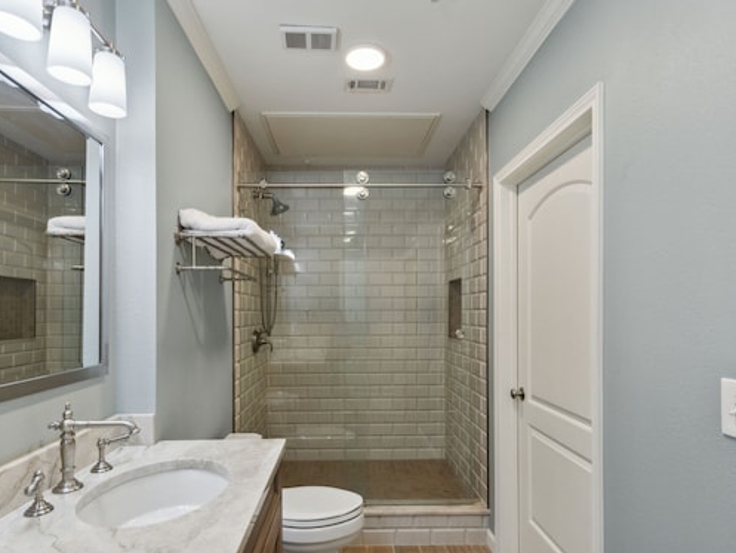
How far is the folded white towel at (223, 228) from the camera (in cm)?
171.9
